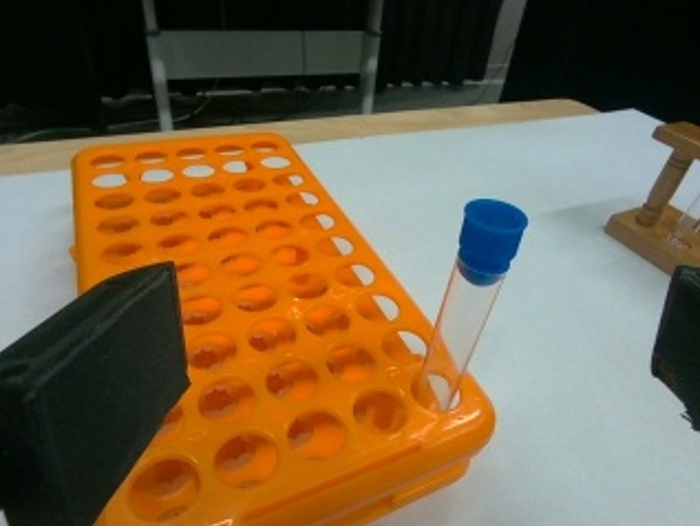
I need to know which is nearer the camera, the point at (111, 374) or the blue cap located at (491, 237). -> the point at (111, 374)
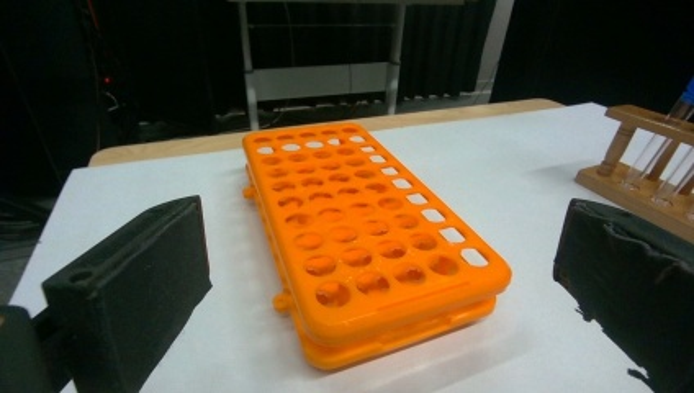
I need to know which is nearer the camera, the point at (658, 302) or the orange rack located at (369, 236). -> the point at (658, 302)
